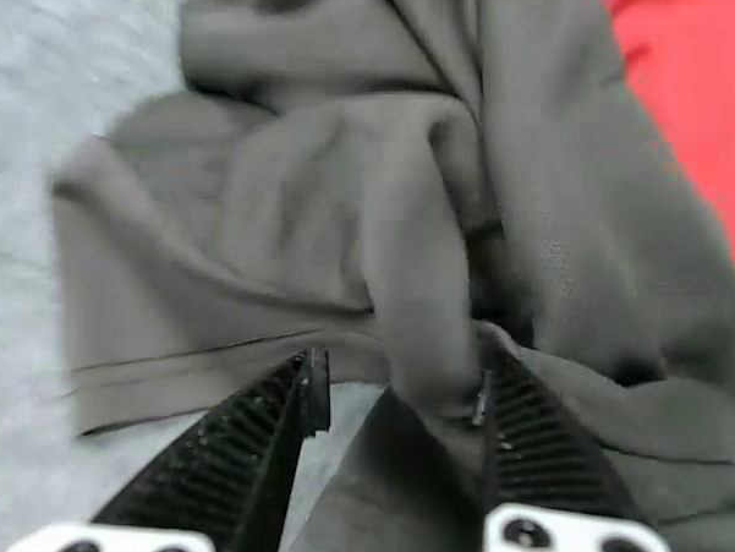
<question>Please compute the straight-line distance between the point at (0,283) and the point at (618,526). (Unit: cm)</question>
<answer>20.6</answer>
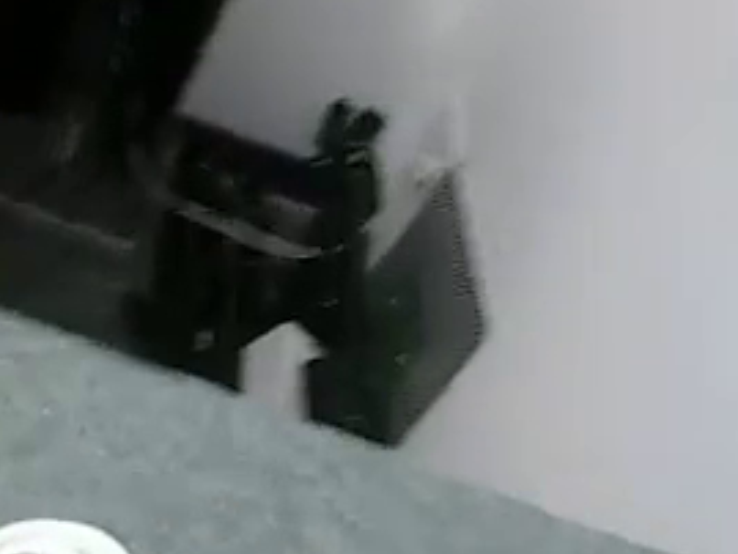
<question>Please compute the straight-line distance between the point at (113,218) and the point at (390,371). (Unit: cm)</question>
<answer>40.5</answer>
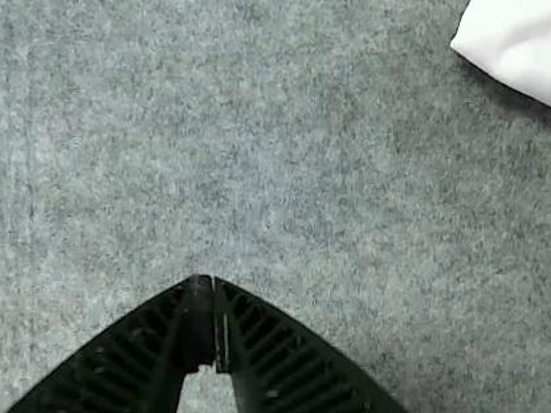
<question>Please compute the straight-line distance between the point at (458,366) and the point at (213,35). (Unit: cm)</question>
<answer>16.1</answer>
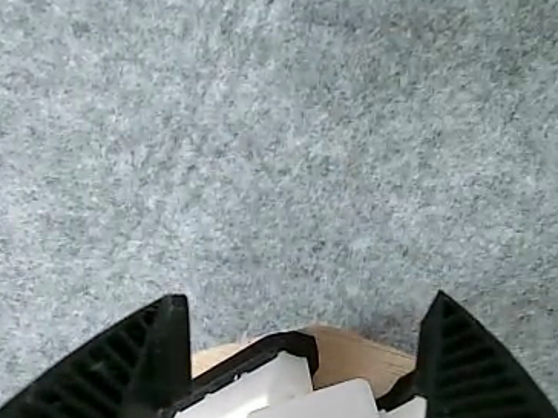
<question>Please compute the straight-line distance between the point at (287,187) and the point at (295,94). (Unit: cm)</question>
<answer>3.0</answer>
